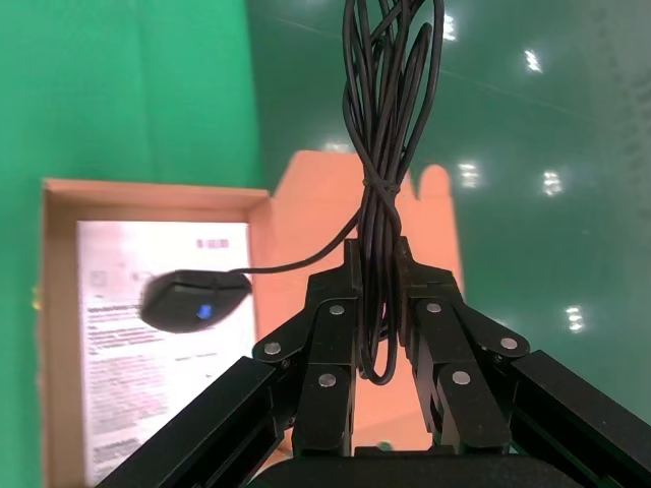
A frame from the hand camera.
Which is the more faraway one, point <13, 315> or point <179, 74>? Reply in plain English.
Point <179, 74> sits farther back.
Which is the more faraway one, point <484, 120> or point <627, 82>? Reply in plain English.
Point <627, 82> sits farther back.
i need the depth for point <68, 40>
No need to be exact. Reply in plain English.
Close to 385 mm.
What depth does the camera see point <281, 312> at? No need to be exact. Reply in plain English.
It's 394 mm away.
Measure the straight-line distance from point <68, 40> to point <179, 74>. No need to be exact. Reply in plain English.
That's roughly 91 mm.
How far is point <317, 167> away from point <13, 315>? No need to be exact. Reply in plain English.
Somewhere around 271 mm.
please estimate depth for point <317, 167>
No need to be exact. Reply in plain English.
Somewhere near 428 mm.
